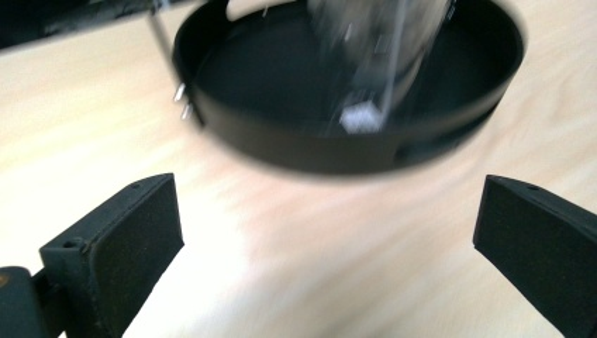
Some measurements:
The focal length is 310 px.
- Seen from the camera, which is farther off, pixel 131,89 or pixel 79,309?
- Pixel 131,89.
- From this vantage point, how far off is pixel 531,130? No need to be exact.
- 20 centimetres.
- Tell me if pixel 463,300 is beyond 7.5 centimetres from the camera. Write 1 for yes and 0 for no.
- 1
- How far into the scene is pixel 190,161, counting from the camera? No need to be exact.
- 21 centimetres.
